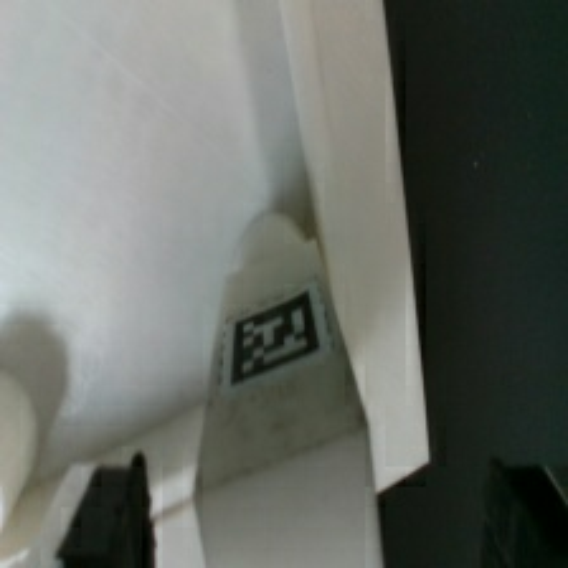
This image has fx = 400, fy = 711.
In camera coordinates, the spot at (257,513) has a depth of 7.1 cm.
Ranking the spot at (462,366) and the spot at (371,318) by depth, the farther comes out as the spot at (462,366).
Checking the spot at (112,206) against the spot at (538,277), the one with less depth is the spot at (112,206).
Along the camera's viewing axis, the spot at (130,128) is 14.2 cm out.
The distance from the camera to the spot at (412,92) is 15.4 cm.
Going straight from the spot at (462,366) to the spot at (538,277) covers 3.9 cm.
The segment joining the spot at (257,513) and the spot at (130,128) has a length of 10.2 cm.
